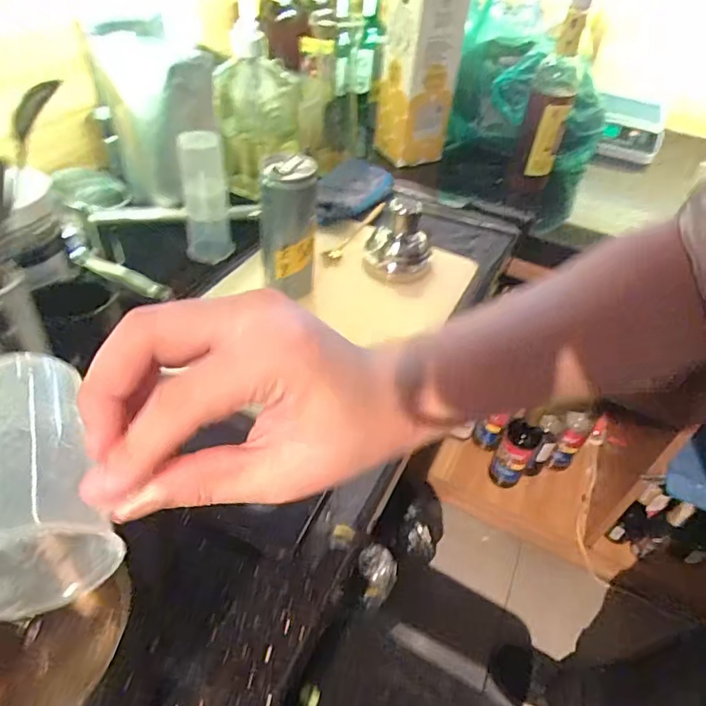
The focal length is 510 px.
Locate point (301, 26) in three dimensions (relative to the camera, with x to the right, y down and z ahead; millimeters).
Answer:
(-87, -554, 867)

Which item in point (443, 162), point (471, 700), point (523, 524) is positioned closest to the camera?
point (471, 700)

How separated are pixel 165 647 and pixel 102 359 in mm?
240

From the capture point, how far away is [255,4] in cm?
85.8

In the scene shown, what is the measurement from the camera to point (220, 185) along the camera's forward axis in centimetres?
57.6

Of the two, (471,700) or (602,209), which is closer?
(471,700)

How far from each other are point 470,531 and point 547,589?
222 millimetres

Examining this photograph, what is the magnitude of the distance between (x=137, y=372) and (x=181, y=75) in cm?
49.7

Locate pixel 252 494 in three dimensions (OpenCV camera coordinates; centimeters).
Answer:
(-3.8, 5.4, 19.6)

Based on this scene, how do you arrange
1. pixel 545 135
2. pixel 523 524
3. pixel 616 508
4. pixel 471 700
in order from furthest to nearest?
pixel 523 524 > pixel 616 508 > pixel 545 135 > pixel 471 700

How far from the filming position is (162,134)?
592mm

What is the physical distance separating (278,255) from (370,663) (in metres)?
0.522

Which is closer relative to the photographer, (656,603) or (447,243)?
(447,243)

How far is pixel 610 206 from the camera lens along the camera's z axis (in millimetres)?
1282

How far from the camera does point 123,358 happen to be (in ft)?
0.580

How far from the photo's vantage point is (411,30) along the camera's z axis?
728 millimetres

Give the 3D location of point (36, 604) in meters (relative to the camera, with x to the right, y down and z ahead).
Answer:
(-0.115, 0.092, 0.186)

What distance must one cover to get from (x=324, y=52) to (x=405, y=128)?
22.6 centimetres

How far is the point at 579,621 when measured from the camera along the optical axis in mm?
1208

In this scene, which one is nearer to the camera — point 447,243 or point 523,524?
point 447,243

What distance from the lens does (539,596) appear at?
1.246m

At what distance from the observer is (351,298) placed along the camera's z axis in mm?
671

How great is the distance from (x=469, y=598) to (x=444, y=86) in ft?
3.357
